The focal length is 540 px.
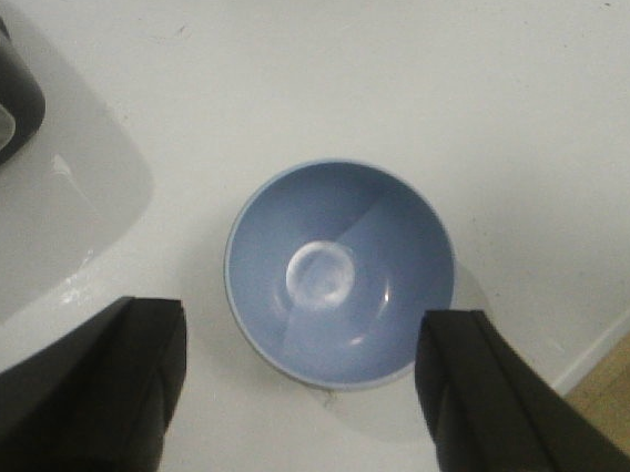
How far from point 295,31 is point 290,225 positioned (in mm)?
191

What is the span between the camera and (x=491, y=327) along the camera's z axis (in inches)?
4.07

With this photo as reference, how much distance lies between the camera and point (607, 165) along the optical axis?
1.374ft

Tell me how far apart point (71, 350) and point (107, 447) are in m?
0.02

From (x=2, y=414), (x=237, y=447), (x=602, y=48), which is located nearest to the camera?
(x=2, y=414)

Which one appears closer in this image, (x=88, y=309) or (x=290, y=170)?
(x=290, y=170)

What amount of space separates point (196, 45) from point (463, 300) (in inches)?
11.46

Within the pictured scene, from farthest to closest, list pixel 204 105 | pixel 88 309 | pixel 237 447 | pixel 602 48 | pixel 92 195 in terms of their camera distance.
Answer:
pixel 602 48 → pixel 204 105 → pixel 92 195 → pixel 88 309 → pixel 237 447

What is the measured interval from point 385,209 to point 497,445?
0.28 metres

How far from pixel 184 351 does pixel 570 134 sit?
401mm

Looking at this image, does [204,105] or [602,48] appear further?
[602,48]

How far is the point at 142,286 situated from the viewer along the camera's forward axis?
376mm

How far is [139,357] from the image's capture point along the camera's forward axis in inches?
3.71

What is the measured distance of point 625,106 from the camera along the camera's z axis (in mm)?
436

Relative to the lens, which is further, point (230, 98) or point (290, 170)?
point (230, 98)

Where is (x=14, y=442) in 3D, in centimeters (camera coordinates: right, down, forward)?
(-3.8, 2.6, 6.9)

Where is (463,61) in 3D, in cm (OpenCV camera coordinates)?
(12.2, -14.4, 44.7)

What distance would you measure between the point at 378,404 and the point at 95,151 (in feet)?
0.90

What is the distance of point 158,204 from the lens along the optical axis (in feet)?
1.30

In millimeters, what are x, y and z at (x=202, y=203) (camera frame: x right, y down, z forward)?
(-83, -24, 399)

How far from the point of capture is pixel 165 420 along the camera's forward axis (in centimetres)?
10.1

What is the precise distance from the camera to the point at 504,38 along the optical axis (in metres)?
0.46

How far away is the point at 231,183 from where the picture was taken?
405 millimetres
